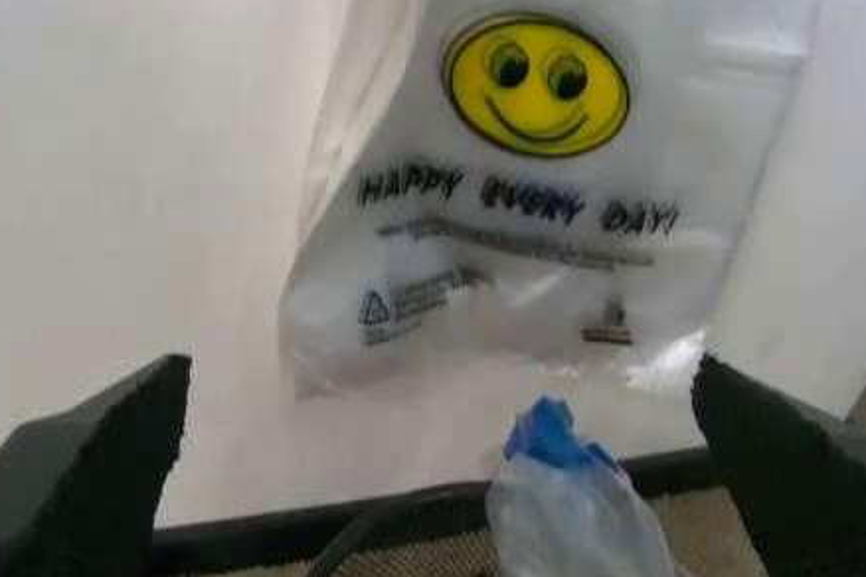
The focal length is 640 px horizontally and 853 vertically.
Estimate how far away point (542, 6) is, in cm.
36.8
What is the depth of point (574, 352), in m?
0.478
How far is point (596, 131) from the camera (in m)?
0.395
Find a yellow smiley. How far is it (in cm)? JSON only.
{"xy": [532, 82], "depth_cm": 38.6}
